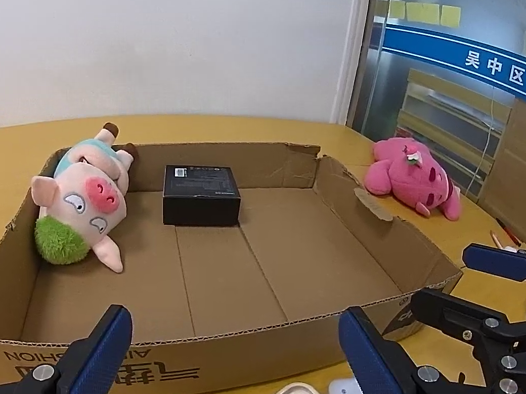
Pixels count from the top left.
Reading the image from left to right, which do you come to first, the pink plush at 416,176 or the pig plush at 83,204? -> the pig plush
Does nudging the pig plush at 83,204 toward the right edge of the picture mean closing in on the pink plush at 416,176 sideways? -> yes
